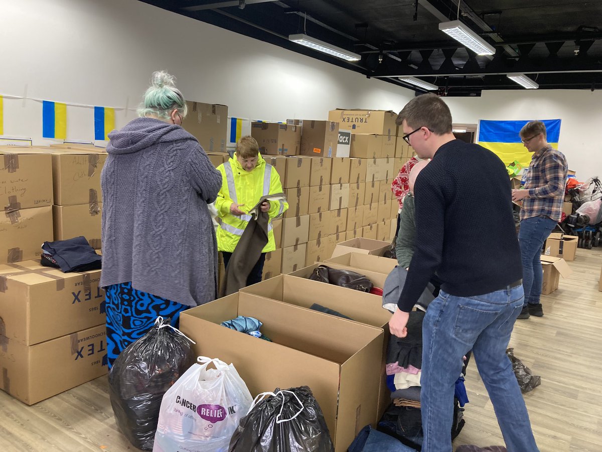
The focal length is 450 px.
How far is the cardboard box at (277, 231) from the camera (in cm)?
430.1
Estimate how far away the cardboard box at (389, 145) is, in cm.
611.7
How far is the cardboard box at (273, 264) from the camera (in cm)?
432.4
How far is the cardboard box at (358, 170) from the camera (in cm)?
547.7
